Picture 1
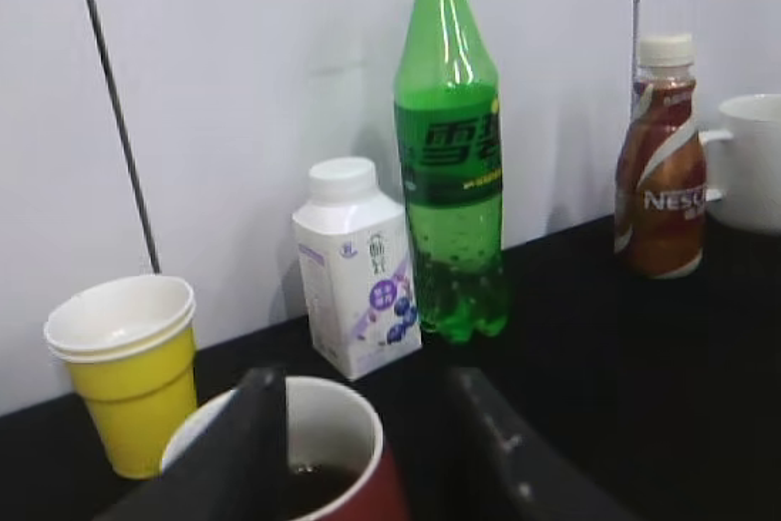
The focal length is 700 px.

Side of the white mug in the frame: right.
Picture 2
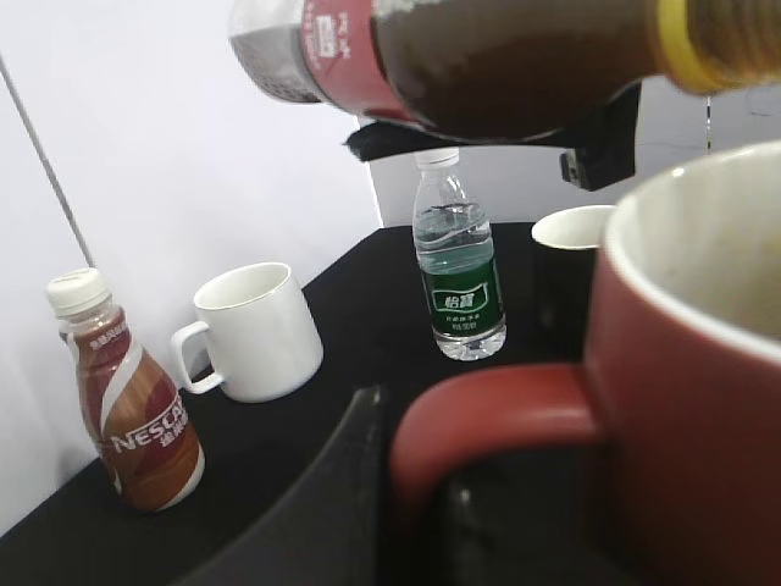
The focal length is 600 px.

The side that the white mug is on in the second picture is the left.
